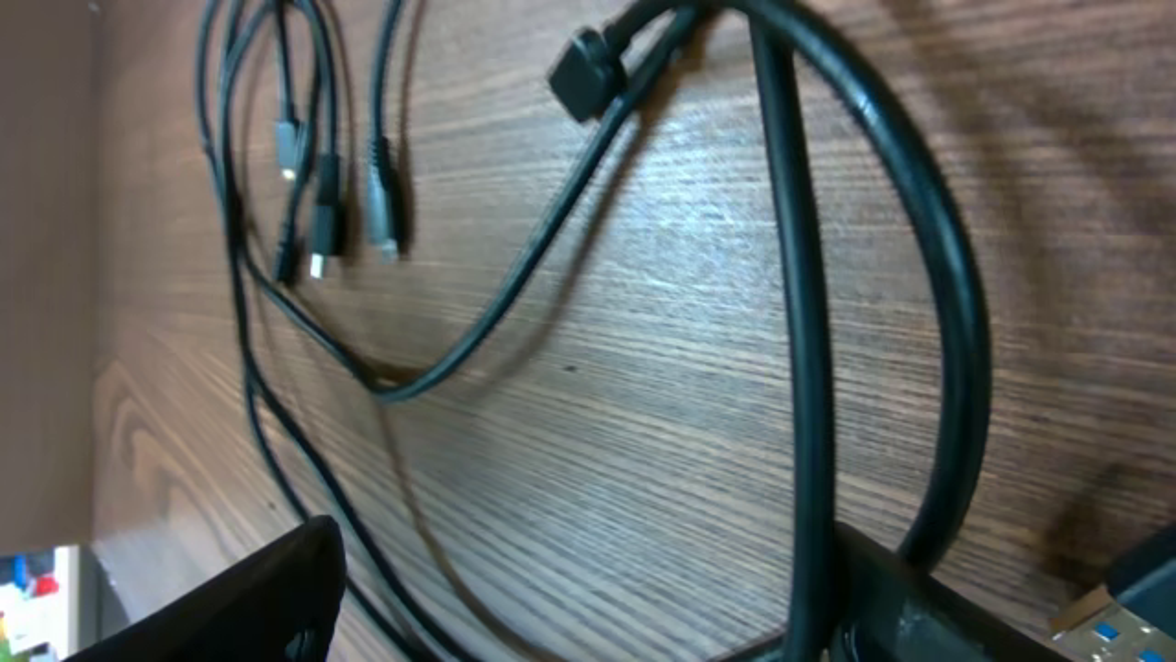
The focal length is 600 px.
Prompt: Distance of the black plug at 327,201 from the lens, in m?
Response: 0.250m

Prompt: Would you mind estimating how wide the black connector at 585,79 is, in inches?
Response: 0.7in

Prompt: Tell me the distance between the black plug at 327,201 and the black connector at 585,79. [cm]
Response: 15.1cm

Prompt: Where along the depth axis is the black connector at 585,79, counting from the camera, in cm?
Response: 14.4cm

